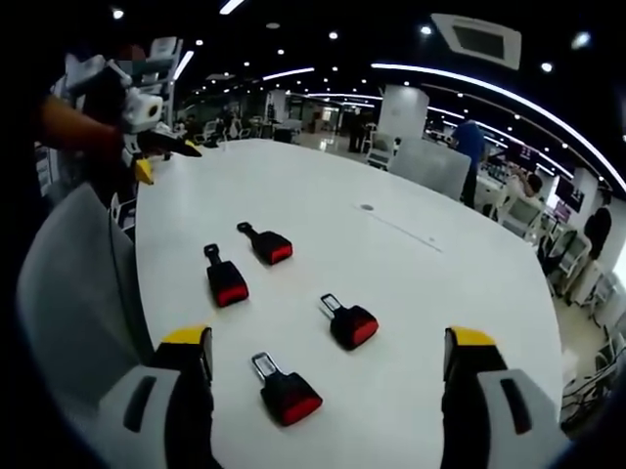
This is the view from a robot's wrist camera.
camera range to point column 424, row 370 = 20 centimeters
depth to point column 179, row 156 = 106 centimeters
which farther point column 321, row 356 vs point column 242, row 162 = point column 242, row 162
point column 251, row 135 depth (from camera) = 508 centimeters
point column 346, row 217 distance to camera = 54 centimeters
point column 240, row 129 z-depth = 483 centimeters
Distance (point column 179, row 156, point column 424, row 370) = 155 centimeters
